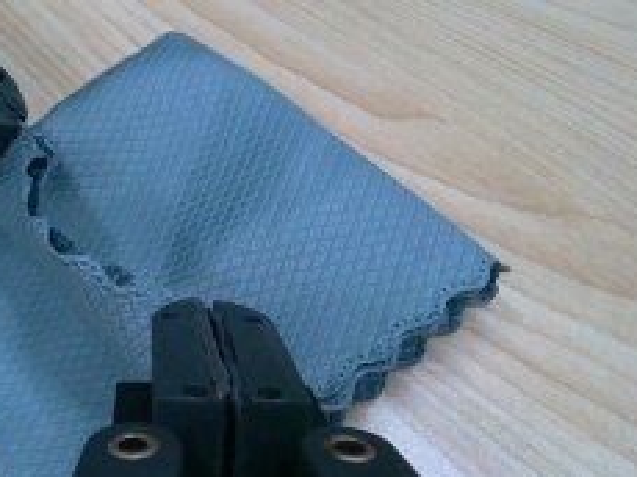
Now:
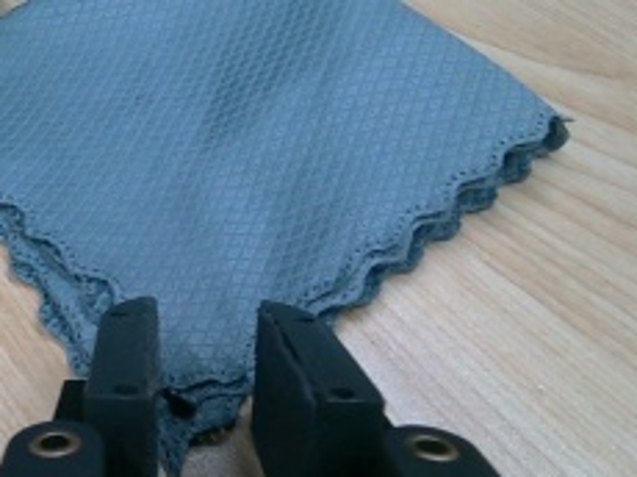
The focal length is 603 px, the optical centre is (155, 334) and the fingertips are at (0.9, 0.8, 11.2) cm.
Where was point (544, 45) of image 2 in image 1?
[487, 179]
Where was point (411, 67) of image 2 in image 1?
[357, 211]
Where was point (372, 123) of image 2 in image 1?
[318, 272]
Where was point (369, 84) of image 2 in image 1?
[317, 230]
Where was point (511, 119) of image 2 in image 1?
[454, 265]
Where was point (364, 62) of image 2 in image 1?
[312, 206]
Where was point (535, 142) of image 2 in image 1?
[476, 290]
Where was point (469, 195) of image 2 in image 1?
[411, 343]
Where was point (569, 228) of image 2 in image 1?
[496, 386]
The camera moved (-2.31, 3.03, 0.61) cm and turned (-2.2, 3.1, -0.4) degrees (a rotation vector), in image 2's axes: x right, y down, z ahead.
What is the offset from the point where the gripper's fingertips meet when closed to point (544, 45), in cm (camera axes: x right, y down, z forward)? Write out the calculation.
In image 1: (487, 179)
Lens distortion: small
Corrected for the turn = (487, 179) rotated by (2.2, -3.1, 0.4) degrees = (450, 161)
Parallax in y = 161 - 45 = 116 px
Pixels from centre = 161 - 334 = -173 px
Depth = (focal length × move down - pixels from centre × move ahead) / parallax = (603 × 3.03 - (-173) × 0.61) / 116 = (1827.09 - (-105.53)) / 116 = 1932.62 / 116 = 16.7 cm
Right of the camera ≈ 10.9 cm
Down from the camera ≈ -8.1 cm
From the fingertips = (right, down, depth) - fingertips = (10.9, -8.1, 16.7) - (0.9, 0.8, 11.2) = (10.0, -8.9, 5.5) cm
Between the fingers? no
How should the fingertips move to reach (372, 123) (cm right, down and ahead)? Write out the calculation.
In image 1: (318, 272)
Lens distortion: small
Corrected for the turn = (318, 272) rotated by (2.2, -3.1, 0.4) degrees = (285, 250)
Parallax in y = 250 - 123 = 127 px
Pixels from centre = 250 - 334 = -84 px
Depth = (focal length × move down - pixels from centre × move ahead) / parallax = (603 × 3.03 - (-84) × 0.61) / 127 = (1827.09 - (-51.24)) / 127 = 1878.33 / 127 = 14.8 cm
Right of the camera = (x - centre x) × depth / focal length = (372 - 155) × 14.8 / 603 = 5.3 cm
Down from the camera = (y - centre y) × depth / focal length = (123 - 334) × 14.8 / 603 = -5.2 cm
From the fingertips = (right, down, depth) - fingertips = (5.3, -5.2, 14.8) - (0.9, 0.8, 11.2) = (4.4, -6.0, 3.6) cm
Between the fingers? no
